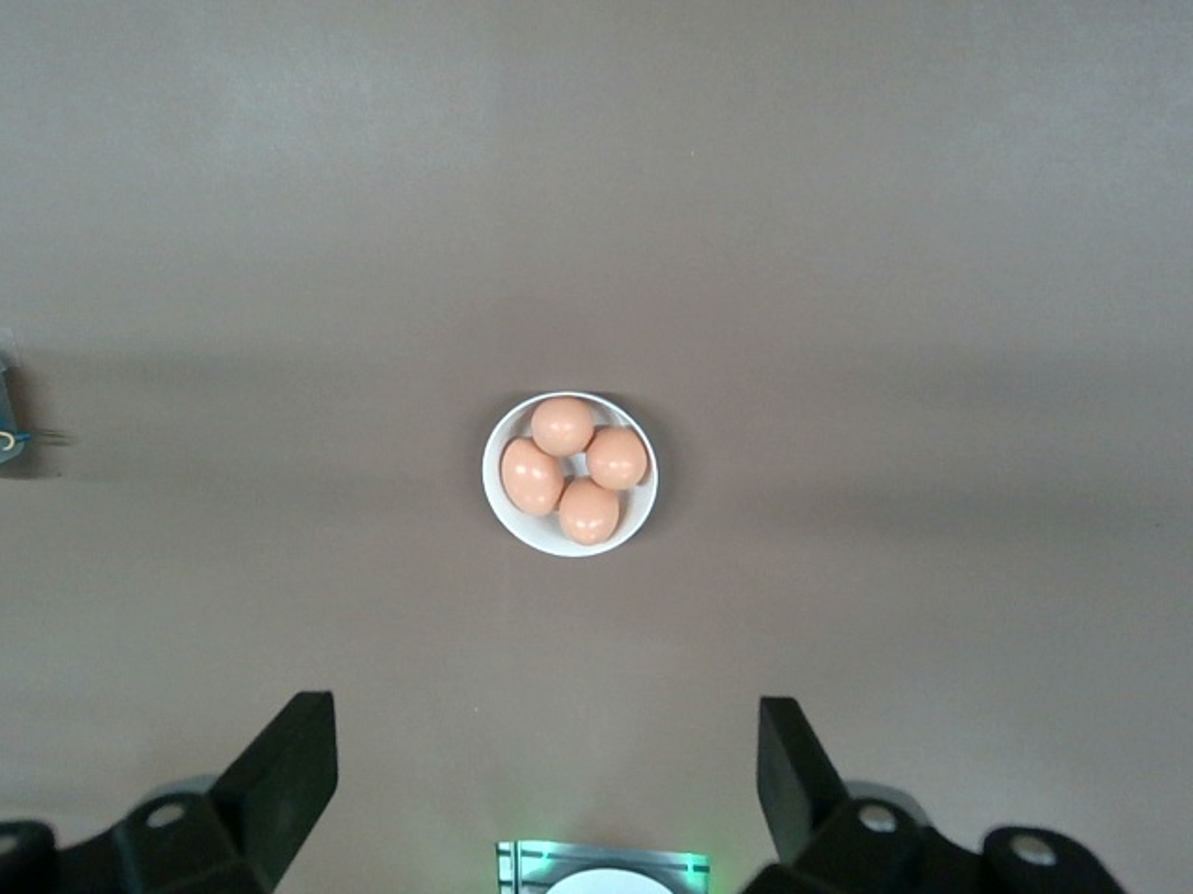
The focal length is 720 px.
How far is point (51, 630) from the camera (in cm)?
62.7
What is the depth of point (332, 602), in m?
0.59
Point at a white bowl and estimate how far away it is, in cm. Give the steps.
Pixel: (541, 531)
Endpoints: (483, 474), (657, 474)
Span in pixels = 657 - 483 = 174 px
Physical span ≈ 12.0 cm
Depth = focal length × physical span / span in pixels = 720 × 12.0 / 174 = 49.7 cm
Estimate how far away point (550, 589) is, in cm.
57.2
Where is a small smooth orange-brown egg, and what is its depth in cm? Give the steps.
Pixel: (562, 423)
Endpoints: (532, 426), (593, 426)
Span in pixels = 593 - 532 = 61 px
Physical span ≈ 4.0 cm
Depth = focal length × physical span / span in pixels = 720 × 4.0 / 61 = 47.2 cm
